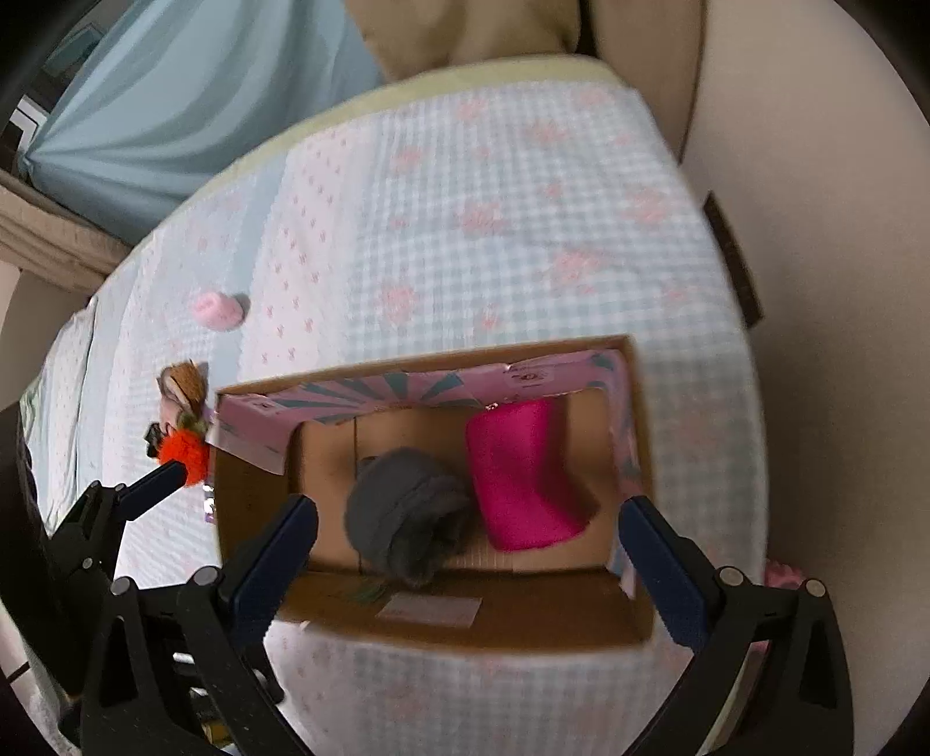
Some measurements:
Before I pick it up, is the bright pink fabric roll wider than 0.1 metres? Write 1 for yes and 0 for no.
Answer: 0
Depth-wise, which is further back, the open cardboard box or the bright pink fabric roll?
Answer: My answer is the bright pink fabric roll.
